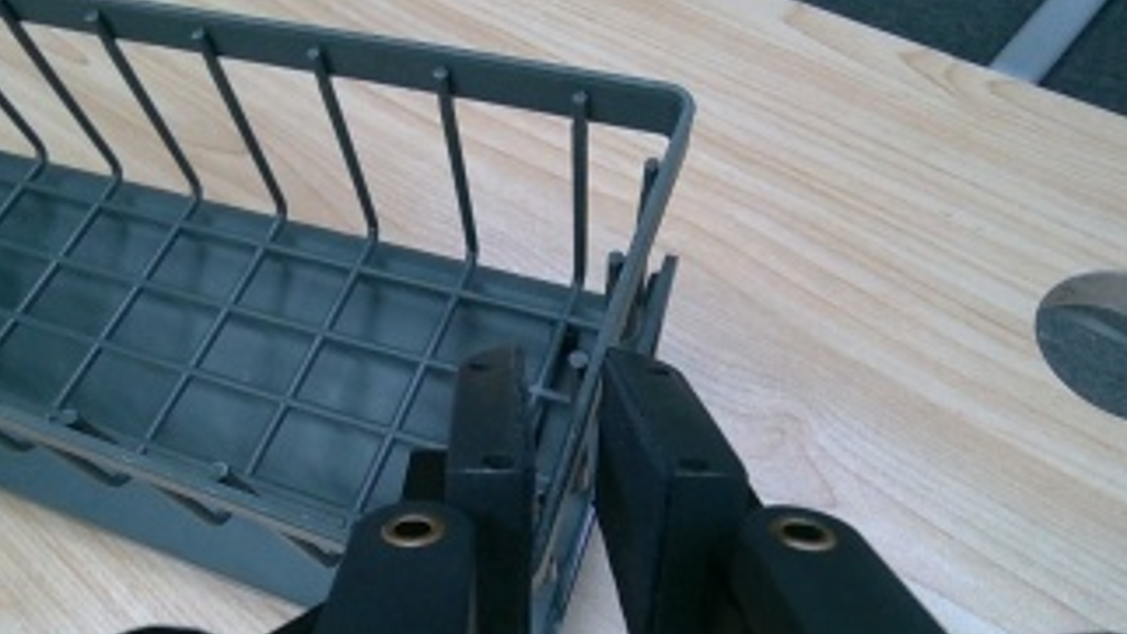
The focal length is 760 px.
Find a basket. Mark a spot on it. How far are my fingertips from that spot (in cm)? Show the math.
Where the fingertips would meet: pixel (559, 432), depth ≈ 11.2 cm
Basket: pixel (99, 292), depth ≈ 22.2 cm
Forward = object depth − fingertip depth = 22.2 − 11.2 = 11.0 cm
Right of the fingertips ≈ -12.6 cm
Down from the fingertips ≈ -3.5 cm
Straight-line distance = √(forward² + right² + down²) = √(11.0² + (-12.6)² + (-3.5)²) = 17.1 cm
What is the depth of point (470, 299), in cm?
21.0
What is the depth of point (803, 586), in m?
0.066
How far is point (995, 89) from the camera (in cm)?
25.8
